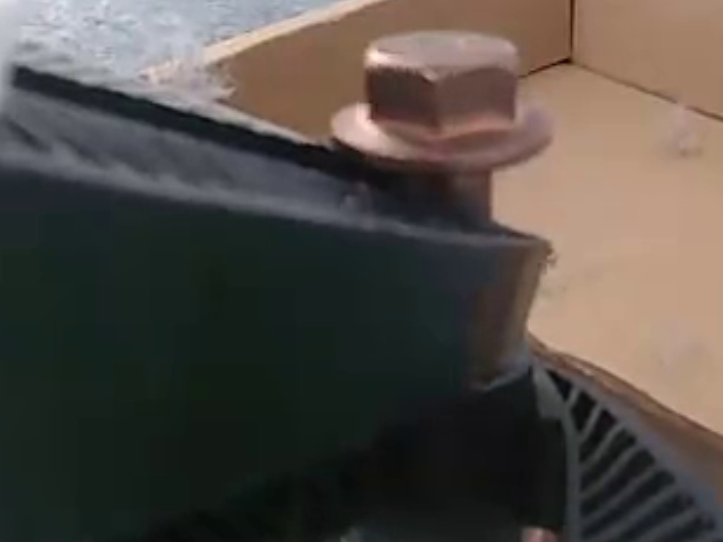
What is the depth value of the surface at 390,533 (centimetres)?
12.1 centimetres.
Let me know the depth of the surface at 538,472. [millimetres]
The camera is 117 millimetres from the surface at 538,472.
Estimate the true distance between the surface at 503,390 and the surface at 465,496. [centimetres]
About 1.2 centimetres apart.
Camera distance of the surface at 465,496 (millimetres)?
The camera is 119 millimetres from the surface at 465,496.
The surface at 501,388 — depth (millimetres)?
Somewhere near 117 millimetres.
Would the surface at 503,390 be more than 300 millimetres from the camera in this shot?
No.
